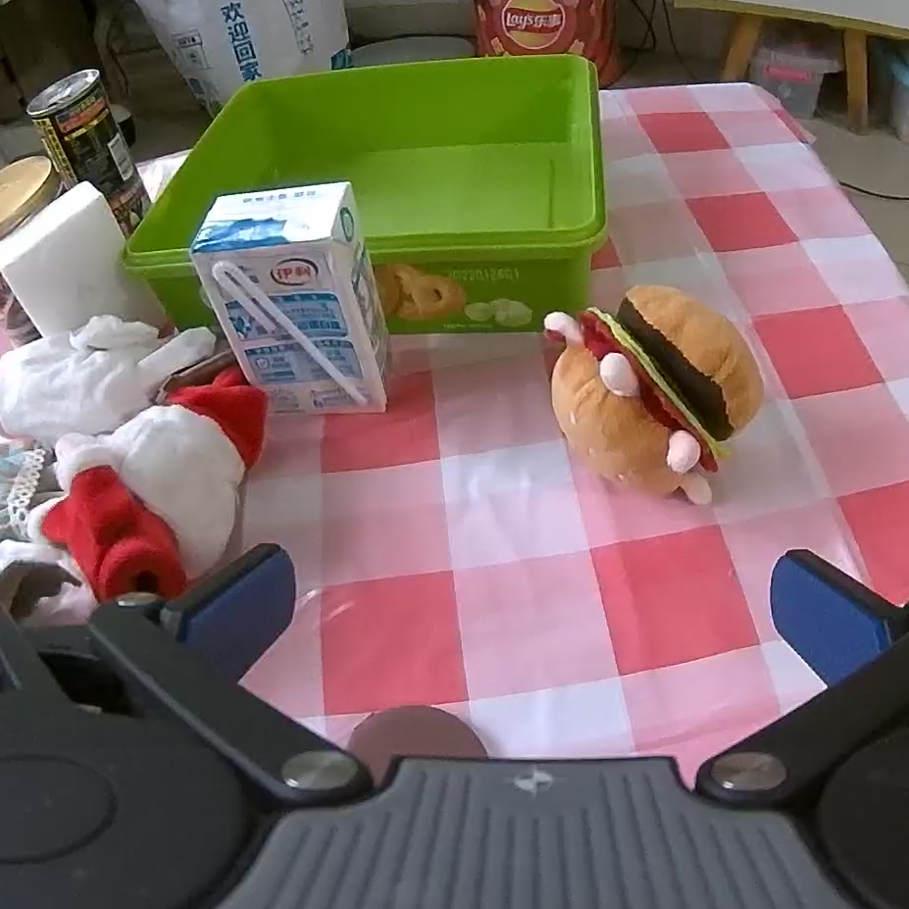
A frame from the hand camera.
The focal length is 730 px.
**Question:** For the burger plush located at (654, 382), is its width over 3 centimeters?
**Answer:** Yes

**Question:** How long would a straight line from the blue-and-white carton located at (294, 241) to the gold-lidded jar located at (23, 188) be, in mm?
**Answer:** 211 millimeters

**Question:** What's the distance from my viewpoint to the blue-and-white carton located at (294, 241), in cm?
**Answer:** 26.5 centimeters

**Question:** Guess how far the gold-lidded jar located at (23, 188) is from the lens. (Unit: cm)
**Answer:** 32.6 centimeters

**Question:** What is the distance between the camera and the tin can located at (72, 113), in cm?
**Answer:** 35.9 centimeters

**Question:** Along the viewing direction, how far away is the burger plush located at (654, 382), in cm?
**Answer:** 25.0 centimeters

